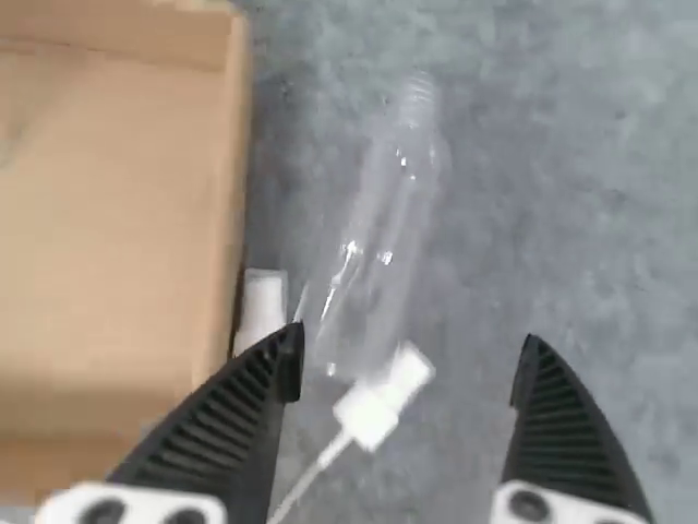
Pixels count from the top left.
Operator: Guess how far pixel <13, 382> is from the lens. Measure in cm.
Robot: Its depth is about 19.7cm.
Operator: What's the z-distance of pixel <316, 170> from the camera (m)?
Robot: The camera is 0.206m from pixel <316, 170>.
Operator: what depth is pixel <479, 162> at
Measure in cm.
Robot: Close to 21.6cm.
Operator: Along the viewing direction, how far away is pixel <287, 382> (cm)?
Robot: Depth: 11.6cm.
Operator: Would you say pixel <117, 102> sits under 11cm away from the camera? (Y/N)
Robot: N.
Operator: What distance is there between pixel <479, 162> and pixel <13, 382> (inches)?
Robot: Roughly 8.4in in a straight line.
